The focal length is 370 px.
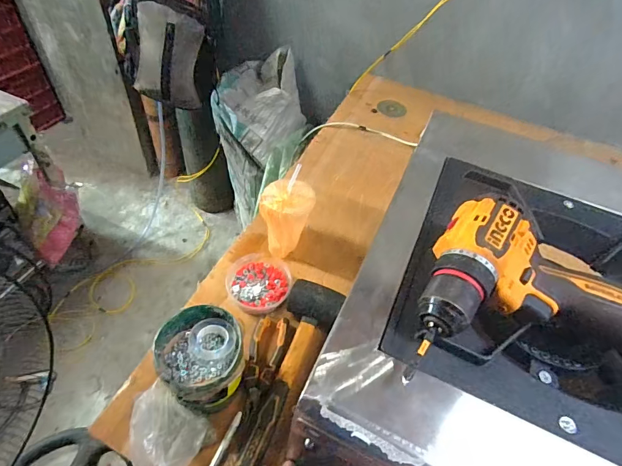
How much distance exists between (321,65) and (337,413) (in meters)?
1.221

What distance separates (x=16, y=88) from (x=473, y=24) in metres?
2.125

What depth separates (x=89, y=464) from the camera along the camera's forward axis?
1126 mm

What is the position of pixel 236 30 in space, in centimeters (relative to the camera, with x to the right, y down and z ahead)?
(-25.4, -68.5, 124.9)

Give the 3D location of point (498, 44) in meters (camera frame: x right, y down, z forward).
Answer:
(0.502, -0.508, 1.027)

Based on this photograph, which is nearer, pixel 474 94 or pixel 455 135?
pixel 455 135

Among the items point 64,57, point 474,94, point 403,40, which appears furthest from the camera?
point 64,57

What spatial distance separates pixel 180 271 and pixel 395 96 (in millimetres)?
1111

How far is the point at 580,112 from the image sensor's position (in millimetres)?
1128

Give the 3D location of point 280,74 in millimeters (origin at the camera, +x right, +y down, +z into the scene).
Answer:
(-105, -536, 1251)

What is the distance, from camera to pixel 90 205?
67.73 inches

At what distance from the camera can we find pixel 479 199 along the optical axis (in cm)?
35.6

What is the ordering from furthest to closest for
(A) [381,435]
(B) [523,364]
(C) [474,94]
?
(C) [474,94], (B) [523,364], (A) [381,435]

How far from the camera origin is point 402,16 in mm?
1090

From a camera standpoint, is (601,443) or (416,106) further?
(416,106)

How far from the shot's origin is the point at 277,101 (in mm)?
1210

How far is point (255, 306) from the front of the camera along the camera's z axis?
0.627m

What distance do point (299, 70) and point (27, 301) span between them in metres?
1.323

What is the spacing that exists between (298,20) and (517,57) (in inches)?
25.94

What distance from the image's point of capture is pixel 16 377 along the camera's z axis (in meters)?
1.231

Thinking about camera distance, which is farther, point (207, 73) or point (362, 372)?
point (207, 73)

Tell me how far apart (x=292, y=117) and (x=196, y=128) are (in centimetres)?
46.7

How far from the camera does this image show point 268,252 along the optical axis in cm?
72.8
